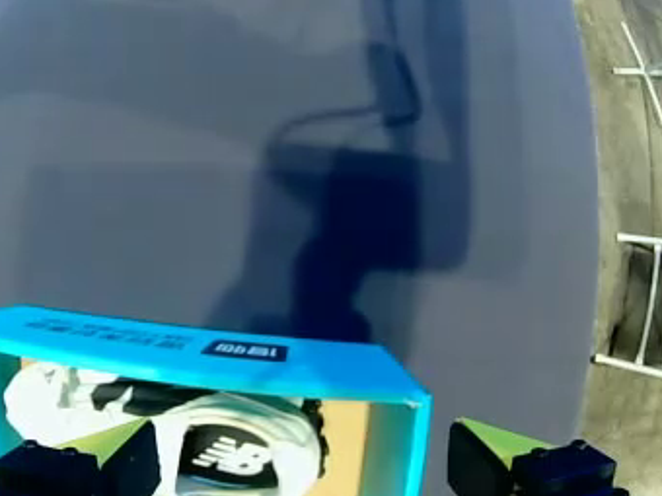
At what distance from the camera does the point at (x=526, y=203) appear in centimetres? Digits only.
36.9

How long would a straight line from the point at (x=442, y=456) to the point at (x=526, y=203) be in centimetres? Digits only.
25.7

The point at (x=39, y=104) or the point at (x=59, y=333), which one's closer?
point at (x=59, y=333)

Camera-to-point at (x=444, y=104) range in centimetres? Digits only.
36.9

